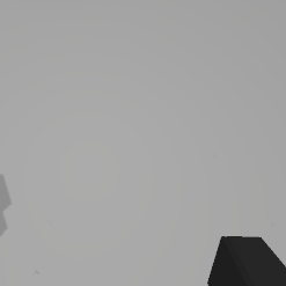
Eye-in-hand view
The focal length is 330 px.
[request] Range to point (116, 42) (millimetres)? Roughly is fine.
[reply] 224
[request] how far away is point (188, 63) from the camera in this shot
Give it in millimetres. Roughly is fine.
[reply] 250
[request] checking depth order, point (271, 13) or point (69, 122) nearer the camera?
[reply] point (69, 122)
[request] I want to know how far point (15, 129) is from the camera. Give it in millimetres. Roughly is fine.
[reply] 195
